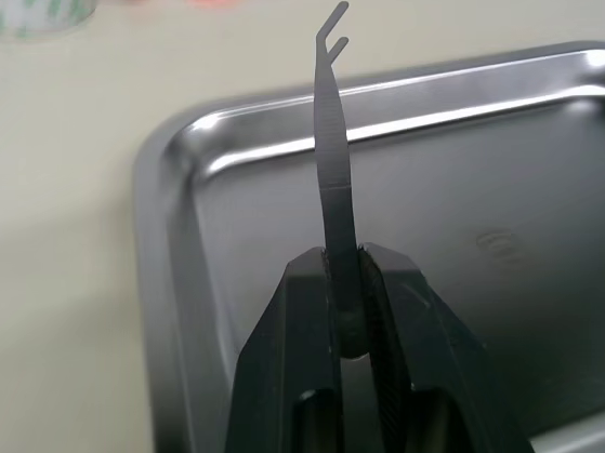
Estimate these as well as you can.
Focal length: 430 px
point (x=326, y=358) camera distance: 62 mm
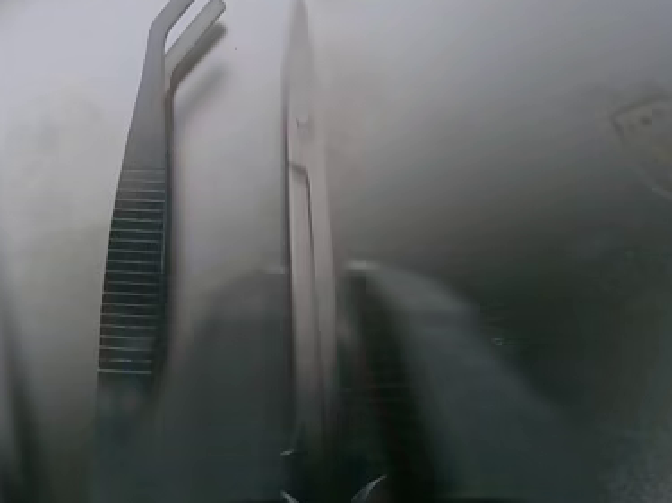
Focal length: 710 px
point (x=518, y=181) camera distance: 124 mm
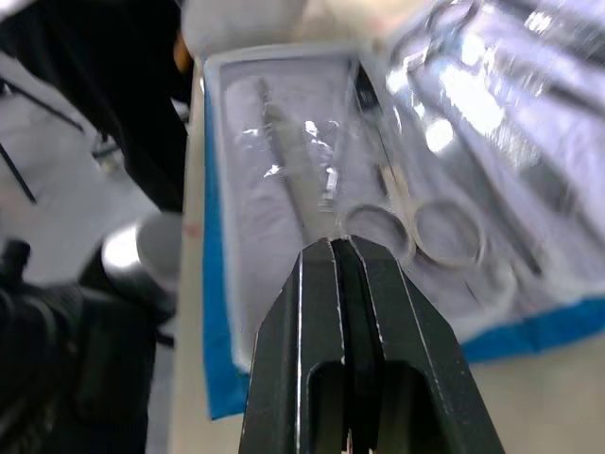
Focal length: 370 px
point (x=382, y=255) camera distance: 77 mm
